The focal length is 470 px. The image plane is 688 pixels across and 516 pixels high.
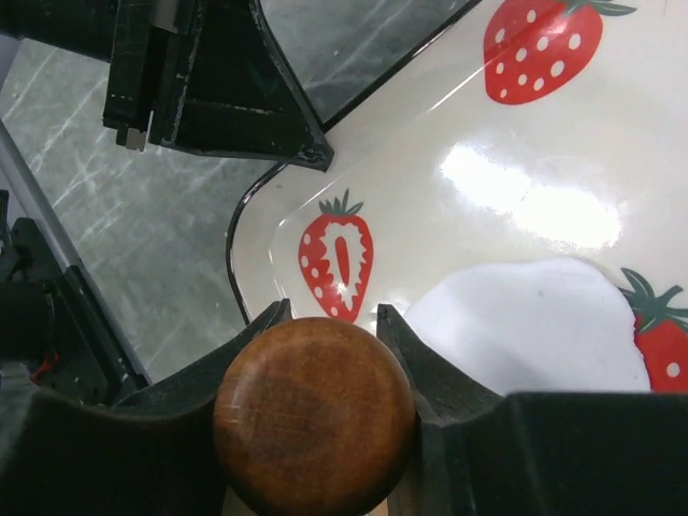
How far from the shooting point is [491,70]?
0.683ft

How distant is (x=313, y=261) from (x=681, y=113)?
0.174 metres

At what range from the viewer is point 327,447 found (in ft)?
0.241

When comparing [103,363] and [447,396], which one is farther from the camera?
[103,363]

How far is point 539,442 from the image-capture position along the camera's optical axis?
31 mm

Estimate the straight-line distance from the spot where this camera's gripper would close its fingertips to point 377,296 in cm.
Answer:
8.4

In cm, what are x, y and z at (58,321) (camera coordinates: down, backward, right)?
(5.0, -36.6, -22.3)

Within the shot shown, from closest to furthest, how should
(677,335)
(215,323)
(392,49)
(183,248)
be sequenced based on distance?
(677,335)
(392,49)
(215,323)
(183,248)

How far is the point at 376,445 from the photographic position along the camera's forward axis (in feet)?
0.245

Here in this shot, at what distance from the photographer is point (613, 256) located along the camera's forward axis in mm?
179

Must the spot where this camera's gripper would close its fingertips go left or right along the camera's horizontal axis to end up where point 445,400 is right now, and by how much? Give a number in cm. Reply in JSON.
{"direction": "right", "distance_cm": 1.9}

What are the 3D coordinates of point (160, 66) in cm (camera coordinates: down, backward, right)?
(-7.3, -17.6, -6.9)

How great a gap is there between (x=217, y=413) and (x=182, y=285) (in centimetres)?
26.4

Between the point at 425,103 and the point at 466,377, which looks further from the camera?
the point at 425,103

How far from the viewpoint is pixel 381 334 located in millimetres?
114

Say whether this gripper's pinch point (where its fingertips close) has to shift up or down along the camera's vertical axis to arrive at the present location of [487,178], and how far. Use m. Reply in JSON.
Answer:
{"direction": "up", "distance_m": 0.053}

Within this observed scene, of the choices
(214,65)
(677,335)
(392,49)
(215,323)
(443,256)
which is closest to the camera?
(677,335)

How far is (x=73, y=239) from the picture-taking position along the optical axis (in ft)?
1.269

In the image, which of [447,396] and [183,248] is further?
[183,248]

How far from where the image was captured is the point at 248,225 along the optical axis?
0.866 ft

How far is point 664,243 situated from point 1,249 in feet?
1.654

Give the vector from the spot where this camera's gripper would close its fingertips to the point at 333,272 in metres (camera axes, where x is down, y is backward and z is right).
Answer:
(-0.010, -0.096, -0.002)

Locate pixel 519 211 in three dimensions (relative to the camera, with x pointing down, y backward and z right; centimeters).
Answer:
(-2.0, -19.9, 7.6)

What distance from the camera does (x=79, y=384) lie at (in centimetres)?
34.8

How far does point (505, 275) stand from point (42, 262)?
376mm

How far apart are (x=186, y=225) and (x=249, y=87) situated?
0.140 meters

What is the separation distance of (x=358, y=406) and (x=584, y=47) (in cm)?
18.5
